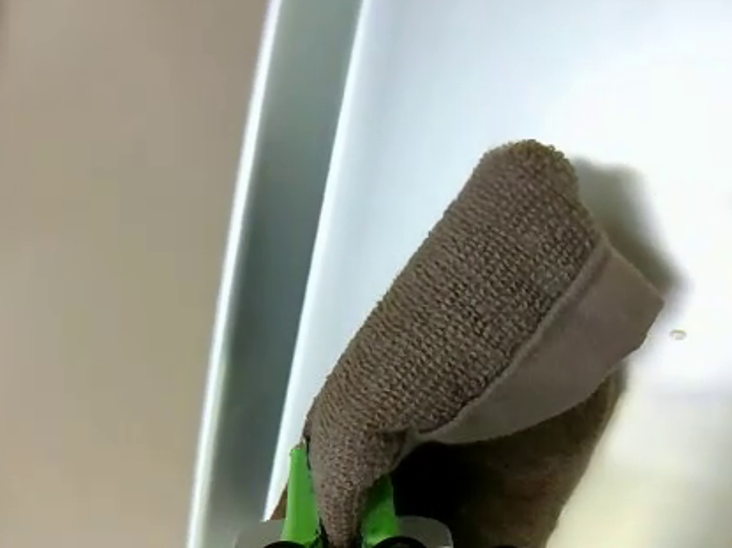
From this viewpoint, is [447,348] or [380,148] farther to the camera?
[380,148]

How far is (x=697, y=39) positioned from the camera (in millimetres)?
139

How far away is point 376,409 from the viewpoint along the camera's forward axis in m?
0.11

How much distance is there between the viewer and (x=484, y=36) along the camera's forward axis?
0.18m

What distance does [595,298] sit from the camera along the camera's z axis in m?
0.12

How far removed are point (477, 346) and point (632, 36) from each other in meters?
0.10

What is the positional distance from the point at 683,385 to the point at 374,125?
12.5cm

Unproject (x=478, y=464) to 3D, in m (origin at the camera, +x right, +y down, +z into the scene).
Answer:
(0.028, 0.045, 0.148)

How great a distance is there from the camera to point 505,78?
177mm

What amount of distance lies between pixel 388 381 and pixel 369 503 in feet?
0.08

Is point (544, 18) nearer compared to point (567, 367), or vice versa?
point (567, 367)

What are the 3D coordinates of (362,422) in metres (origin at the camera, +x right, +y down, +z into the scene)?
(0.000, 0.027, 0.114)

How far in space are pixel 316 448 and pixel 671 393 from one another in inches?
3.79

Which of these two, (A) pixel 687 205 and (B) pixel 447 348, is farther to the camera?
(A) pixel 687 205

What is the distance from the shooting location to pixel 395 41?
0.20 m

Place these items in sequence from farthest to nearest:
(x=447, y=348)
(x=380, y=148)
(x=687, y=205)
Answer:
(x=380, y=148), (x=687, y=205), (x=447, y=348)

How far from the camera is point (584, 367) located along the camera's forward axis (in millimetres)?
127

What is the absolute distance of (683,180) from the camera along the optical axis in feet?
0.48

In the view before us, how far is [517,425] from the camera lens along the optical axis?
0.13 m

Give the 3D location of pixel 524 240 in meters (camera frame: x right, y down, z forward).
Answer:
(0.029, -0.006, 0.113)

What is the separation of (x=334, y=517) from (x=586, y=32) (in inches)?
5.32

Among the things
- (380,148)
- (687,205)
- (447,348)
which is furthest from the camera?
(380,148)

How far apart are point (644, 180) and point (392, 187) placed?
0.271ft
